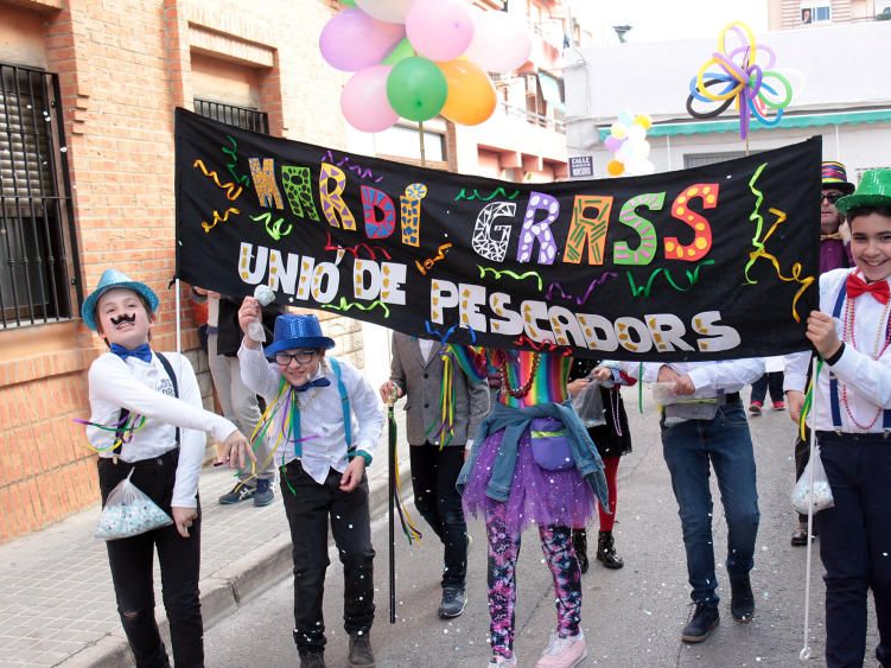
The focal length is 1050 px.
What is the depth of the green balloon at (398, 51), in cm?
625.4
